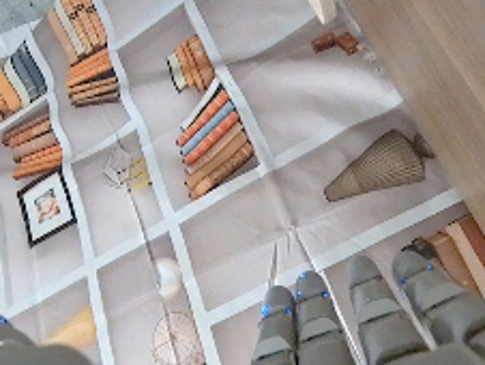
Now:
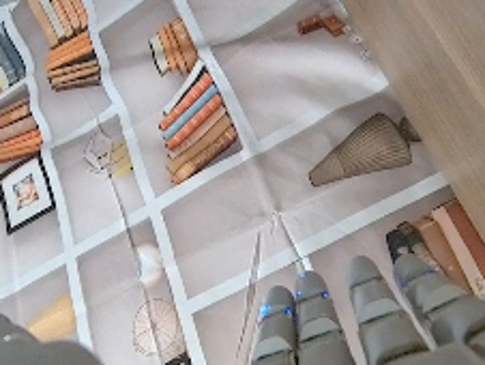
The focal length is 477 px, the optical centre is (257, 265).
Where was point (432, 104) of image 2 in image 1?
[446, 123]
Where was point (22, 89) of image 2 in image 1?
[43, 105]
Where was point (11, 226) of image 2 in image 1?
[33, 239]
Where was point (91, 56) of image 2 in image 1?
[109, 74]
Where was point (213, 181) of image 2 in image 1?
[231, 196]
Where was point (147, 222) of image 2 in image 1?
[165, 236]
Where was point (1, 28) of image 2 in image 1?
[22, 47]
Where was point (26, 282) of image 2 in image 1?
[48, 294]
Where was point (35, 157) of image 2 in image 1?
[56, 172]
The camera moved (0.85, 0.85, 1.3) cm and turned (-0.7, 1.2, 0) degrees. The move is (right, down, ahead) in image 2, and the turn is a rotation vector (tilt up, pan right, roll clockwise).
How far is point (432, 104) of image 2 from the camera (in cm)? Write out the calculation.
Same point in image 1: (446, 123)
Lens distortion: small, but non-square pixels can throw off triangulation
Estimated depth ≈ 48.5 cm
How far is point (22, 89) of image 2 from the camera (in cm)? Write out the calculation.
Same point in image 1: (43, 105)
Lens distortion: small, but non-square pixels can throw off triangulation
Estimated depth ≈ 85.3 cm
